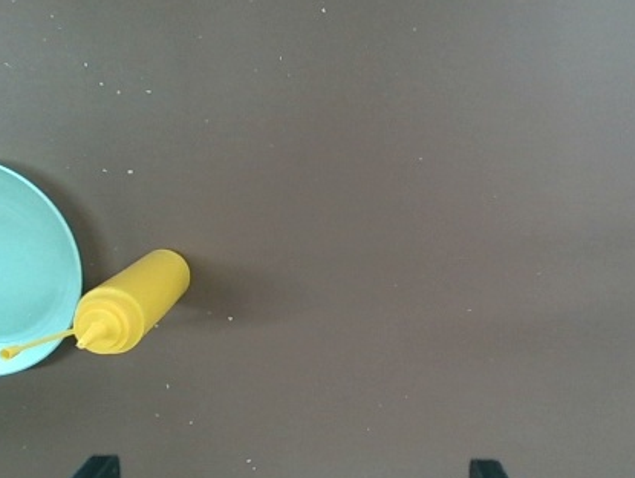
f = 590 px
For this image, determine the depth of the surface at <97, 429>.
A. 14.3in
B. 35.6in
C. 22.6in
C

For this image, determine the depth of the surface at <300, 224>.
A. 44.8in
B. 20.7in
B

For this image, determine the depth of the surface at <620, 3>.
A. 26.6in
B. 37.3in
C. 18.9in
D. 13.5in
C

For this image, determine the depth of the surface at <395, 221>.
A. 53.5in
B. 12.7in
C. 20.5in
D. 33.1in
C

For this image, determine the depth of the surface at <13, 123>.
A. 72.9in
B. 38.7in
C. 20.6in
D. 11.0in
C

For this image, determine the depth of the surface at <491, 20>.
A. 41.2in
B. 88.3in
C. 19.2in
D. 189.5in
C

